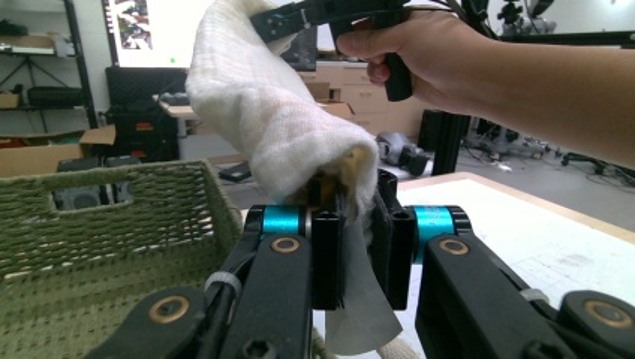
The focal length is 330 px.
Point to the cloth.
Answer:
(277, 127)

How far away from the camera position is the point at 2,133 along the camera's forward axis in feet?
8.26

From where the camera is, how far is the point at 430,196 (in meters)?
0.65

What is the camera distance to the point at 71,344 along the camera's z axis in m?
0.29

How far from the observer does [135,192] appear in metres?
0.39

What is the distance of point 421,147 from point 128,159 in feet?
9.02

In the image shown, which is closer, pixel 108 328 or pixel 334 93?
pixel 108 328

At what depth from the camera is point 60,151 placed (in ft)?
6.77

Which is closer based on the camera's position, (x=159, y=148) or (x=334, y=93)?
(x=159, y=148)

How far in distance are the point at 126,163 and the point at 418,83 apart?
1.75 metres

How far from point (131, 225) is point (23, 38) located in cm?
280.6

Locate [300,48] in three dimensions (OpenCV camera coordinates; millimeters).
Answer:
(-106, -795, 1966)

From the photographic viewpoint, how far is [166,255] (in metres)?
0.41

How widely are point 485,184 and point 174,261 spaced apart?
672mm

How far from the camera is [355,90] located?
10.399ft

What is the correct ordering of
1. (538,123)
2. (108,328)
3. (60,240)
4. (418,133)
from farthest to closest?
(418,133) > (60,240) > (108,328) > (538,123)

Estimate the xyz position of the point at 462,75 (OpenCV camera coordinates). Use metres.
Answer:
(0.106, -0.076, 0.237)

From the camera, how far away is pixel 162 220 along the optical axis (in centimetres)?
41.7
